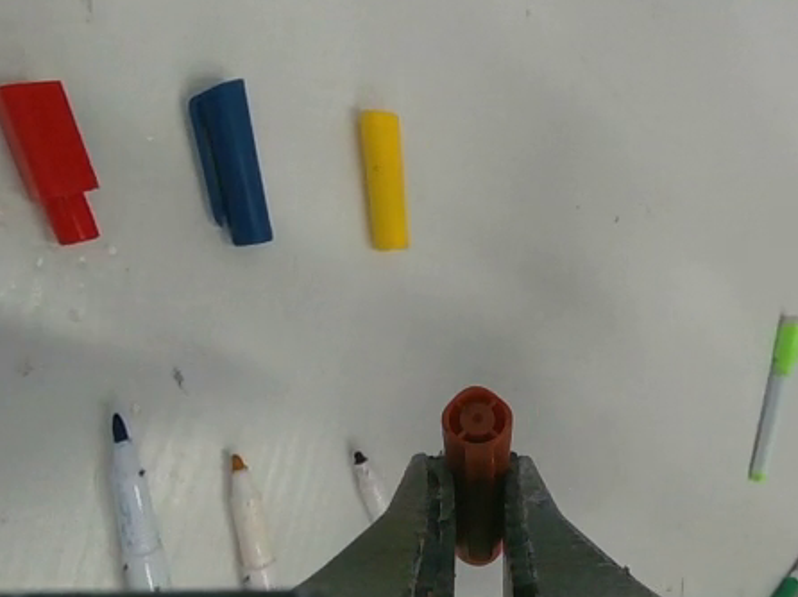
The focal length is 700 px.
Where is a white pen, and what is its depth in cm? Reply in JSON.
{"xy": [138, 533], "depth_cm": 17.6}
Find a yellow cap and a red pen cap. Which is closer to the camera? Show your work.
Yellow cap: at (382, 143), depth ≈ 21.3 cm
Red pen cap: at (36, 117), depth ≈ 14.6 cm
Compare the depths: 14.6 < 21.3
Closer to the camera: red pen cap
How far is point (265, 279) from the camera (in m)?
0.200
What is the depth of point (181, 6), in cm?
17.5
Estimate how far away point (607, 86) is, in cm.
30.4
